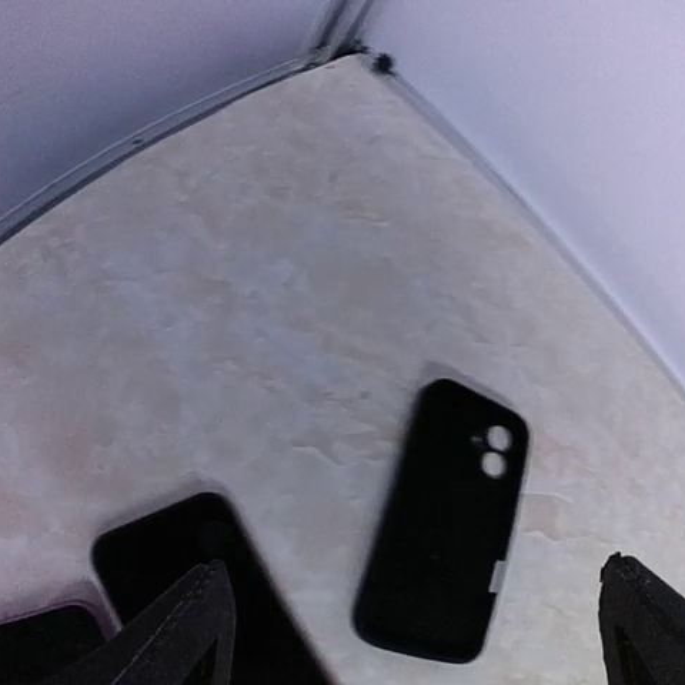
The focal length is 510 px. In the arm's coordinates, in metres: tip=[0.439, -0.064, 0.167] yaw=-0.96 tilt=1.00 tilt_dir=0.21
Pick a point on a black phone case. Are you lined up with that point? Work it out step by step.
Black phone case: at (443, 521)
Going straight down, the gripper lands at: (252, 573)
Offset right in the picture ≈ 0.101 m
Offset up in the picture ≈ 0.029 m
Picture right, in the arm's axes = (cos(yaw), sin(yaw)) = (cos(-0.96), sin(-0.96)) = (0.574, -0.819)
Picture up, in the arm's axes = (-sin(yaw), cos(yaw)) = (0.819, 0.574)
Move = offset right * picture right + offset up * picture up = 0.101 * (0.574, -0.819) + 0.029 * (0.819, 0.574) = (0.082, -0.066) m
Goal = tip + move = (0.439, -0.064) + (0.082, -0.066) = (0.521, -0.130) m
Length of the move = sqrt(0.082^2 + (-0.066)^2) = 0.105 m
Lined up (within 0.02 m)? 0.105 >= 0.02, so no
